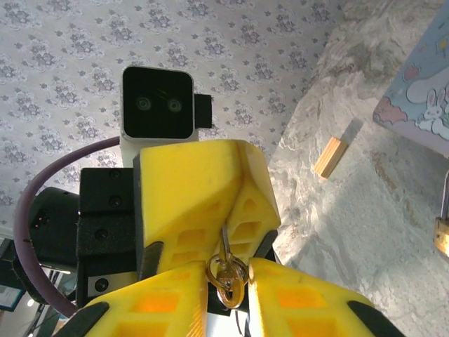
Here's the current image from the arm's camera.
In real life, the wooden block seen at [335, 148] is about 5.9 centimeters long.
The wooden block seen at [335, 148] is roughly 2.8 centimeters across.
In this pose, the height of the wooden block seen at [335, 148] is 1.5 centimeters.
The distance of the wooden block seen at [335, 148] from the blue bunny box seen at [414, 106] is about 18.7 centimeters.
